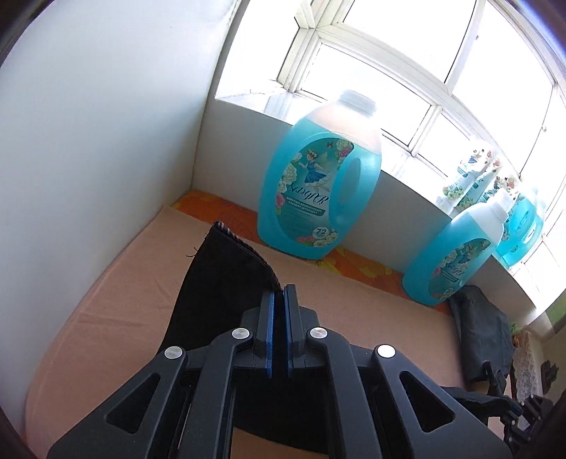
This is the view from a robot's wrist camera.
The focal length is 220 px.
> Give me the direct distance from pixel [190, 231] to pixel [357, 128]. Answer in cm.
26.5
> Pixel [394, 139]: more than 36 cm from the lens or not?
yes
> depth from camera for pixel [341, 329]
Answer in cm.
26.9
